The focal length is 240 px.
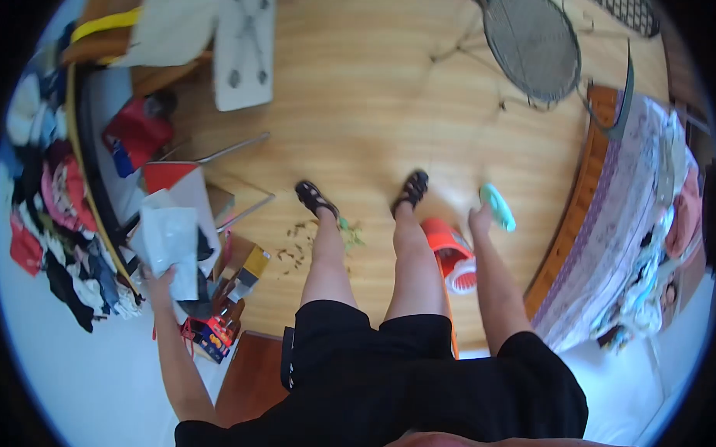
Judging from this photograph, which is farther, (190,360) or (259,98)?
(259,98)

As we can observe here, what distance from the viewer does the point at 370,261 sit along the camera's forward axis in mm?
1391

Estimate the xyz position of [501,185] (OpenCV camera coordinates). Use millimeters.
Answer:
(756, -198, 1077)

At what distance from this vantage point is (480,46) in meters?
0.468

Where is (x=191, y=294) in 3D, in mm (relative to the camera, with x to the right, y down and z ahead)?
(-378, 165, 429)

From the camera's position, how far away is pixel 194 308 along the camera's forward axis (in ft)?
1.523

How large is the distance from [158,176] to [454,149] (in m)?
1.352

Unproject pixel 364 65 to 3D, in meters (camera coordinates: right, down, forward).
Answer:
(0.028, -0.682, 0.868)

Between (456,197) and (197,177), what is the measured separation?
3.756 ft

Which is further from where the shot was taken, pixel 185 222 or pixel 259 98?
pixel 259 98

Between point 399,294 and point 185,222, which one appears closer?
point 185,222

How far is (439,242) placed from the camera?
1050 millimetres

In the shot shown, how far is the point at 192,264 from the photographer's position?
449 millimetres

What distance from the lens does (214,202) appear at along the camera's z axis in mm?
1216

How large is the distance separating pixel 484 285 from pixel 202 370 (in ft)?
6.593

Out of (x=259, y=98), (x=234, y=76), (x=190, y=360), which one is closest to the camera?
(x=190, y=360)

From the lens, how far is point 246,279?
1.295m

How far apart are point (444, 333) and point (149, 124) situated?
1.655 m

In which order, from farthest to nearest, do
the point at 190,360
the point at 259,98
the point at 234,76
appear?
the point at 259,98 → the point at 234,76 → the point at 190,360

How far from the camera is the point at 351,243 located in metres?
1.327

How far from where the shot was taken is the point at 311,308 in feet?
2.034

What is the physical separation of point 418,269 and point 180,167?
1.009m

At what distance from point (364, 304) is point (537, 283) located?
131.6cm
